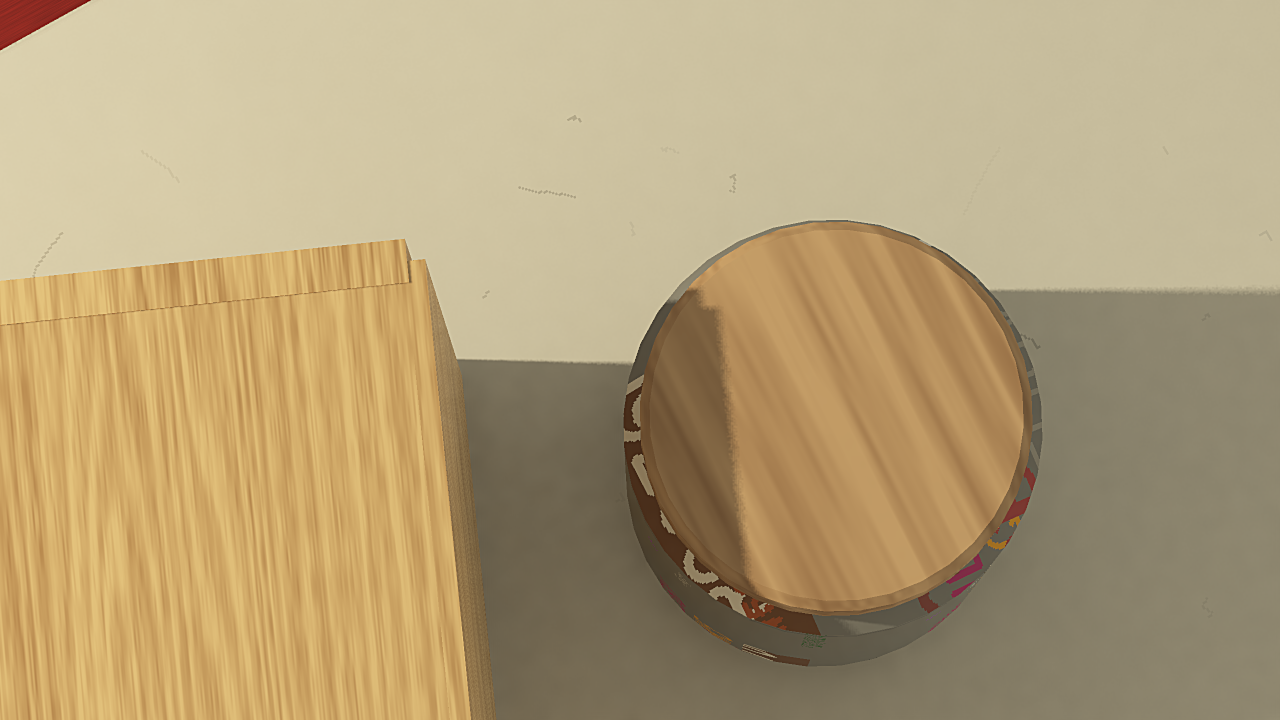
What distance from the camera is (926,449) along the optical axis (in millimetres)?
933

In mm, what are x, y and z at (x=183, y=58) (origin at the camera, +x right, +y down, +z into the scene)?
(-106, -70, 1062)

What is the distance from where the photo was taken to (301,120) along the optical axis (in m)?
1.06

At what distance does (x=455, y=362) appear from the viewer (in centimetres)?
101.3

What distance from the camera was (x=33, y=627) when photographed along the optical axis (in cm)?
87.6

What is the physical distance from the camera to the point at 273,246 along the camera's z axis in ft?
3.46

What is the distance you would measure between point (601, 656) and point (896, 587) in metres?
0.13

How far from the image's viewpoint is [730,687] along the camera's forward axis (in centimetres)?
104.2

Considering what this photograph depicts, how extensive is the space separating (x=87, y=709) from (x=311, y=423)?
0.07 m

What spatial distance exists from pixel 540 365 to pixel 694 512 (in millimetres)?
129

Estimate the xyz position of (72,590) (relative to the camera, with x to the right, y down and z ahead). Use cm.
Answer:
(-10.9, 4.4, 87.7)

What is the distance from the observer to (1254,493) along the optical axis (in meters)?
1.05

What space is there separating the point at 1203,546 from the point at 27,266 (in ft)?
0.91

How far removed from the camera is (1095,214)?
1.06 m

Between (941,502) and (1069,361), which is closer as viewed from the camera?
(941,502)

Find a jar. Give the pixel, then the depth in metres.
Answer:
[828,441], 0.933 metres

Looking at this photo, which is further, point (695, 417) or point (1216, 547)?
point (1216, 547)
